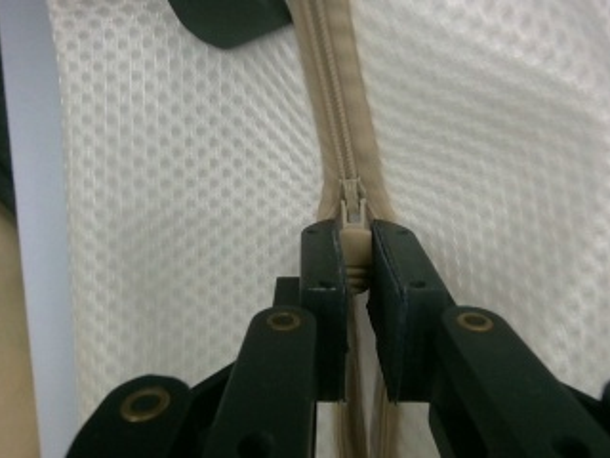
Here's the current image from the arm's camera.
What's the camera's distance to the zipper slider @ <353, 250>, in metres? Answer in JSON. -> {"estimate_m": 0.094}
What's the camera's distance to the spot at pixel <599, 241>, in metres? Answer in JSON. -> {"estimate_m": 0.113}
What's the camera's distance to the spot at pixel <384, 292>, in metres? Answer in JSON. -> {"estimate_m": 0.081}
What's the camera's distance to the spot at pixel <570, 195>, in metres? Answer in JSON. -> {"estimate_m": 0.102}
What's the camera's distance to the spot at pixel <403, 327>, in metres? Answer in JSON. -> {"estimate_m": 0.072}
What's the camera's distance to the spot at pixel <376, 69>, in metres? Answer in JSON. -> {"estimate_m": 0.101}
